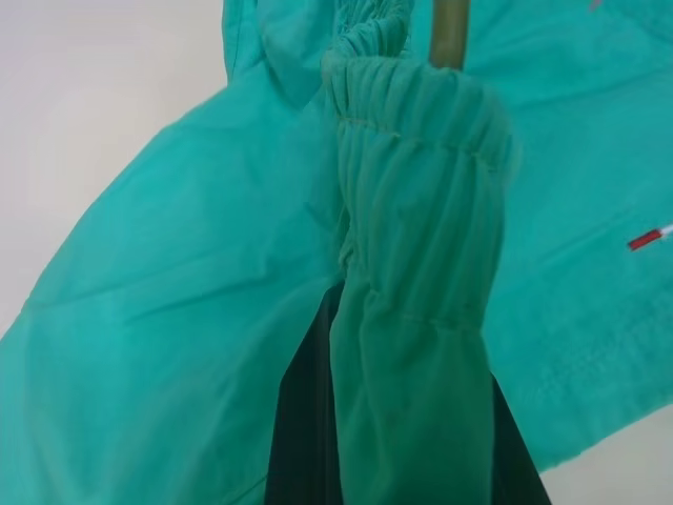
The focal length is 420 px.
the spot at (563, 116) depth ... 157 mm
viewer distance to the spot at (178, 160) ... 165 mm
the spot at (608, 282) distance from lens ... 145 mm
